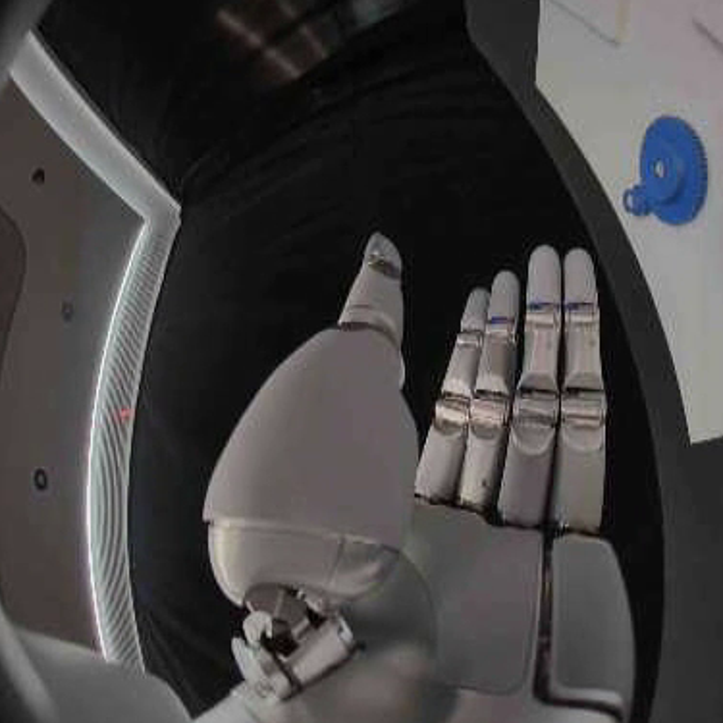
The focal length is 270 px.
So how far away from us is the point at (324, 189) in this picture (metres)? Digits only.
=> 0.820
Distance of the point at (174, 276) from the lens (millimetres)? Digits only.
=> 1236
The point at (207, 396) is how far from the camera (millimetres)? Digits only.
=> 892
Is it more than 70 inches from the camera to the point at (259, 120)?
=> No.
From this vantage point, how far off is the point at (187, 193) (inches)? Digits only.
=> 52.4
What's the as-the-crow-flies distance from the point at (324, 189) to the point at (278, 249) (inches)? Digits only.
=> 8.8
